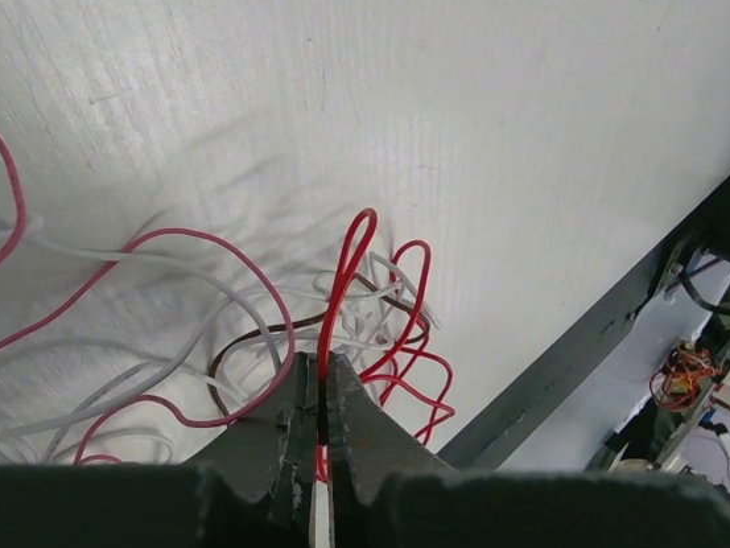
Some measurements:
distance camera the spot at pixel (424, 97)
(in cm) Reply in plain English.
The spot at pixel (424, 97) lies at roughly 17.1 cm from the camera.
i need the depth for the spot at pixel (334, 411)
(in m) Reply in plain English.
The camera sees the spot at pixel (334, 411) at a depth of 0.099 m.
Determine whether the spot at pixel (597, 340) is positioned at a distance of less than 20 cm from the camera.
No.
